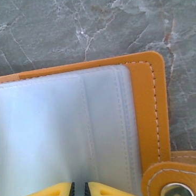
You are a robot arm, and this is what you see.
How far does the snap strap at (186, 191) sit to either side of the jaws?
1.4 inches to the right, approximately.
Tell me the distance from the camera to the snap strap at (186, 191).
It's 2.8 inches away.
